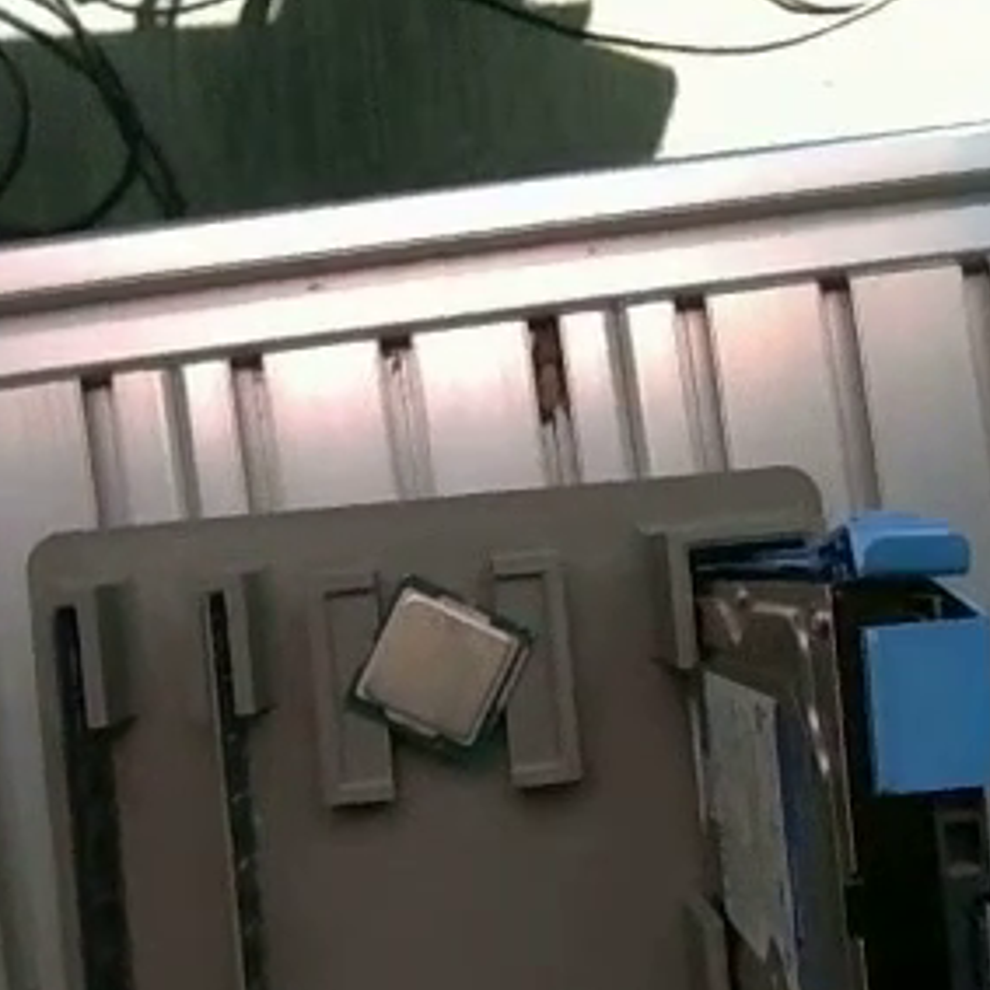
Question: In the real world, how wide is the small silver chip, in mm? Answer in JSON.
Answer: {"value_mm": 35}

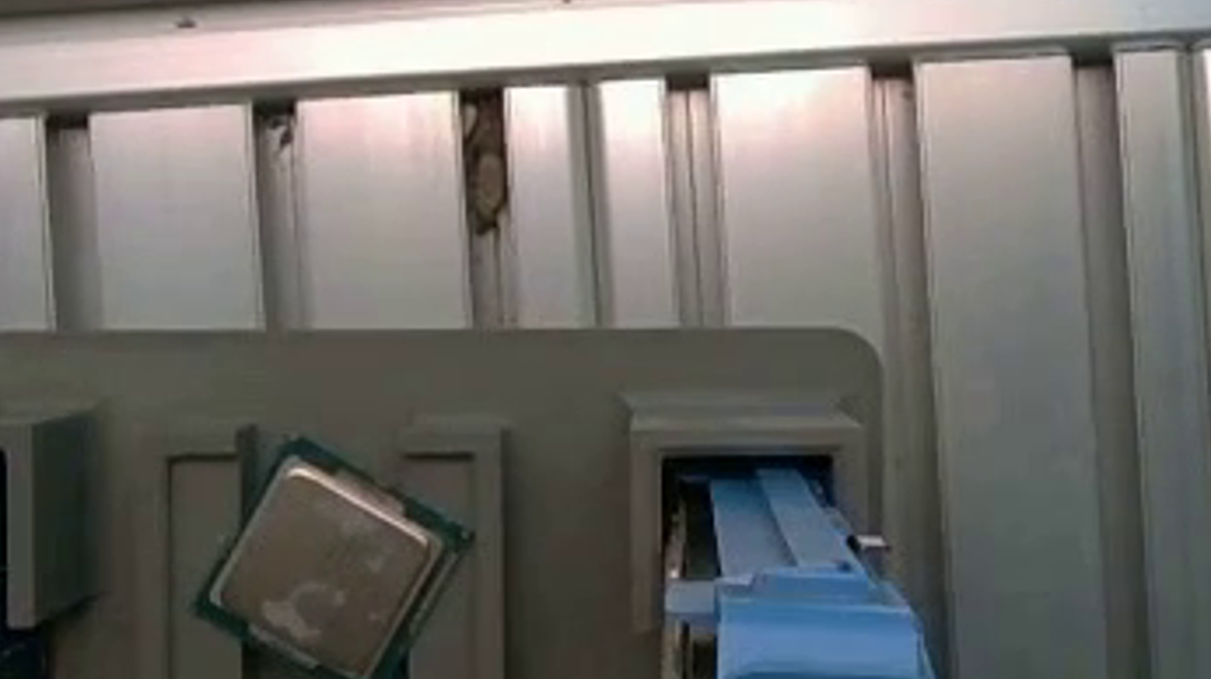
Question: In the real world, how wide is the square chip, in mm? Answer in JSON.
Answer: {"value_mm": 35}

